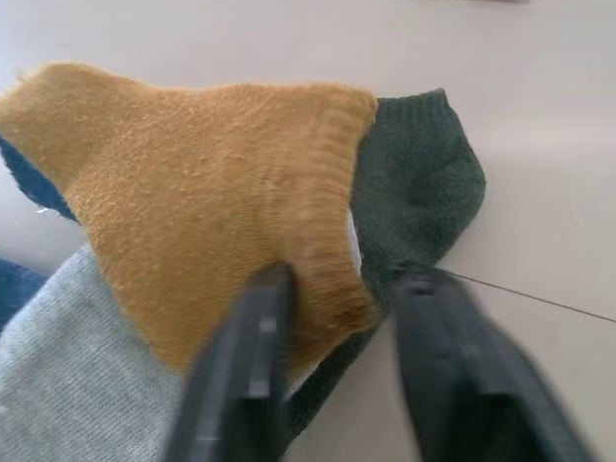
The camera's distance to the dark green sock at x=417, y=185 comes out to 132 mm.
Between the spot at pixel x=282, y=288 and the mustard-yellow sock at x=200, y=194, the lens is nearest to the spot at pixel x=282, y=288.
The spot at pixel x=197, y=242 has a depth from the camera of 99 mm.
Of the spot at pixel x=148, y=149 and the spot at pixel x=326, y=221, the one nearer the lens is the spot at pixel x=326, y=221.
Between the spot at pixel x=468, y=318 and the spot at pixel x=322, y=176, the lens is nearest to the spot at pixel x=468, y=318.
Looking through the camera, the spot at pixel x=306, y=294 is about 87 mm away.
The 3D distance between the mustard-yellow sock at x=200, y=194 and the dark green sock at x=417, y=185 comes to 71 mm.
